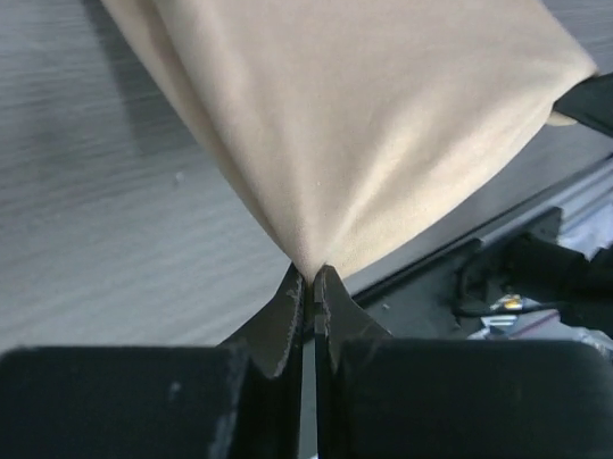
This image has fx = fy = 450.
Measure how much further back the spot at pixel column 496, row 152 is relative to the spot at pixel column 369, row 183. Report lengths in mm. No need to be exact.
approx. 40 millimeters
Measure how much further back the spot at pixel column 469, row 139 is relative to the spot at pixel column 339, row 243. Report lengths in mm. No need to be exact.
approx. 41 millimeters
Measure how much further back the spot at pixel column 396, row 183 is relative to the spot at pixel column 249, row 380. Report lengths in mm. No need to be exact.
approx. 131 millimeters
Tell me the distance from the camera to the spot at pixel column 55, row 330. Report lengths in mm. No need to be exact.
approx. 208 millimeters
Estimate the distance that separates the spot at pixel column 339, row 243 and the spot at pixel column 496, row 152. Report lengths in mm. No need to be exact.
approx. 103 millimeters
